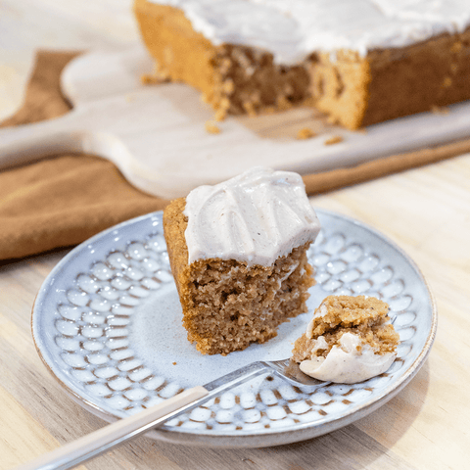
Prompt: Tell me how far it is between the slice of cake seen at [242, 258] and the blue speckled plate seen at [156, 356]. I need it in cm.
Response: 6.4cm

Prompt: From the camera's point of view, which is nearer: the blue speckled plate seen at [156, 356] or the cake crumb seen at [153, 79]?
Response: the blue speckled plate

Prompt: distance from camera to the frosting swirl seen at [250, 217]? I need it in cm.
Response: 41.2cm

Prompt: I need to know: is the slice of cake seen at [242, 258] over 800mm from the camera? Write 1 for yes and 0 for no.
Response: 0

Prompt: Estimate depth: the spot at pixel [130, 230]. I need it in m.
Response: 0.474m

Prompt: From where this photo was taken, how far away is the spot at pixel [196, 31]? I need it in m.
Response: 0.671m

